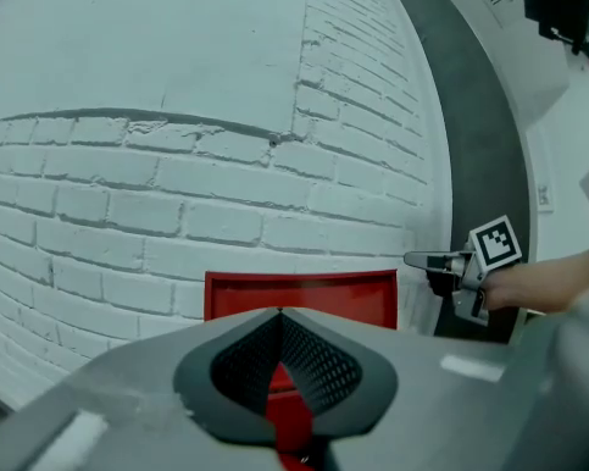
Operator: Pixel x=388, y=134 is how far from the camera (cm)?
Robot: 36.1 cm.
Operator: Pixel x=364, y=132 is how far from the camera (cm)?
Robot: 33.5 cm.
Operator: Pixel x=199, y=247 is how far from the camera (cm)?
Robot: 24.6 cm.
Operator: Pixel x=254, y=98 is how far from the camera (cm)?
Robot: 24.7 cm.
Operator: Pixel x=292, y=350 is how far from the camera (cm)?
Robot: 10.0 cm.
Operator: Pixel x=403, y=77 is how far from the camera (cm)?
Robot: 38.2 cm.
